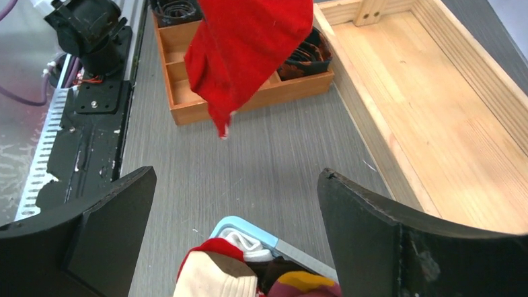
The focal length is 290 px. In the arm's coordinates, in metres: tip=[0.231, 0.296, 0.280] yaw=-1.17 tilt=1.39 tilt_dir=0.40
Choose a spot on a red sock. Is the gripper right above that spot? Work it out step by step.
Red sock: pixel (216, 244)
Where the gripper would land: (231, 241)
Offset right in the picture ≈ -0.015 m
Offset up in the picture ≈ -0.004 m
Picture right, in the arm's axes = (cos(yaw), sin(yaw)) = (cos(-1.17), sin(-1.17)) = (0.390, -0.921)
Picture up, in the arm's axes = (-sin(yaw), cos(yaw)) = (0.921, 0.390)
Move = offset right * picture right + offset up * picture up = -0.015 * (0.390, -0.921) + (-0.004) * (0.921, 0.390) = (-0.010, 0.012) m
Target = tip + move = (0.231, 0.296) + (-0.010, 0.012) = (0.221, 0.308) m
Distance to move = sqrt((-0.010)^2 + 0.012^2) = 0.016 m
Lined up (within 0.02 m)? 0.016 < 0.02, so yes
